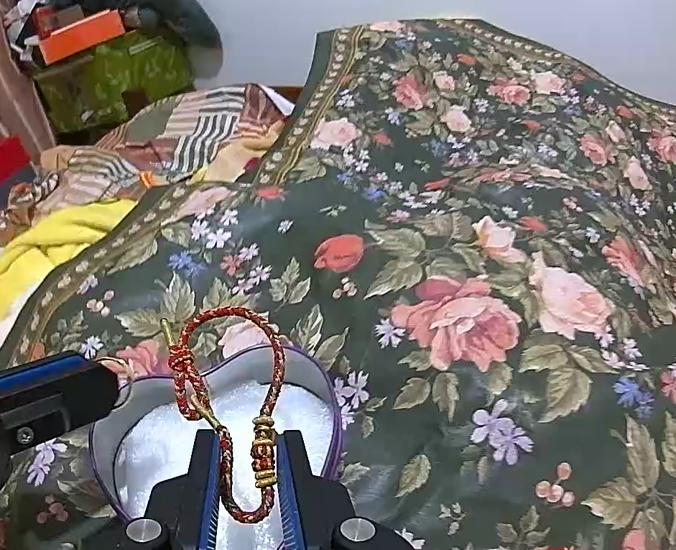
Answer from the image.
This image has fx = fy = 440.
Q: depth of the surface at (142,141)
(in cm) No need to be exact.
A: 93cm
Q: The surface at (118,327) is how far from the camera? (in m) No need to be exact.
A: 0.23m
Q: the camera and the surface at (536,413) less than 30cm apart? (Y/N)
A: Y
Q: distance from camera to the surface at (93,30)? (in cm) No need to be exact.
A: 112cm
